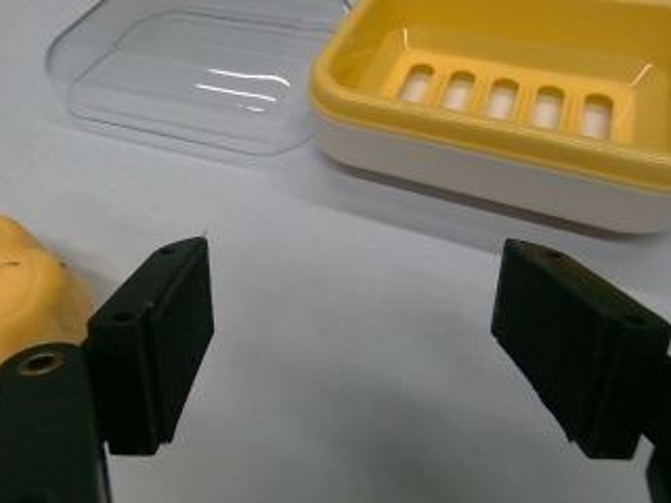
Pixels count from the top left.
Q1. Straight-line distance, the dish at (521, 147) to the spot at (550, 118), in meters?
A1. ~0.058 meters

Q2. Is the dish at (521, 147) out past 0.055 meters from the camera? (yes/no)
A2. yes

Q3. Along the viewing direction, how far away is the spot at (550, 118), in meters?
A3. ~0.180 meters

Q4. Identify the one closer to the camera: the spot at (208, 210) or the spot at (76, 292).
A4. the spot at (76, 292)

Q5. What's the distance to the spot at (460, 416) from the camera position, in meters?
A5. ~0.125 meters

Q6. What's the camera depth reading for the spot at (70, 323), in meters?
A6. ~0.127 meters

Q7. how far away is the spot at (204, 185) from the camera in this shot
[meters]
A7. ~0.178 meters

Q8. How far is the spot at (250, 135) from me, looking through this camera, in meters?
A8. ~0.193 meters

